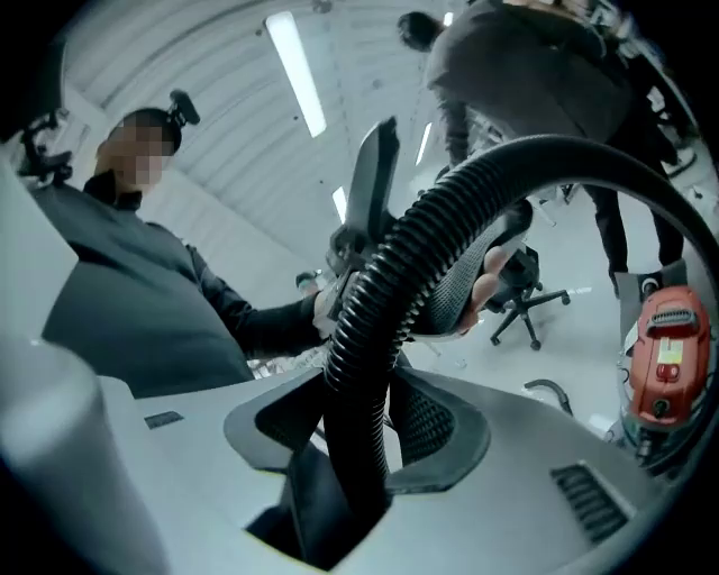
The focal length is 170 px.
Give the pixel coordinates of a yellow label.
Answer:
[672, 359]

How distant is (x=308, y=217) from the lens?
3013mm

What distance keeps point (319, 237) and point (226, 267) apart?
6.791 feet

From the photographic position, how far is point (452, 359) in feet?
4.867

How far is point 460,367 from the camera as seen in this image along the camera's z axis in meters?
1.286

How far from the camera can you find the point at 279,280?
370.5 centimetres

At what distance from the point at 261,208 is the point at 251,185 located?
395mm

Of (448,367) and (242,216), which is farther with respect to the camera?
(242,216)

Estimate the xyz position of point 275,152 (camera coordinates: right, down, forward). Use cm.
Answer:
(-95.7, -159.9, 163.4)

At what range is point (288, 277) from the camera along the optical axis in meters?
3.939

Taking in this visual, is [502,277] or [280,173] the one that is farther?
[280,173]

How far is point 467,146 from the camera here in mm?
510

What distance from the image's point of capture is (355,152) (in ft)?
8.332

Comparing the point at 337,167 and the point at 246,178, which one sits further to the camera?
the point at 337,167

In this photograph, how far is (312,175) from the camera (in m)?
2.366

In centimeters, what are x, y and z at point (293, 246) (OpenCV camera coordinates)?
(-124.6, -77.5, 329.6)

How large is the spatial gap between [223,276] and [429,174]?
5320 mm

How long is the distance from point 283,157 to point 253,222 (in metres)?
0.997
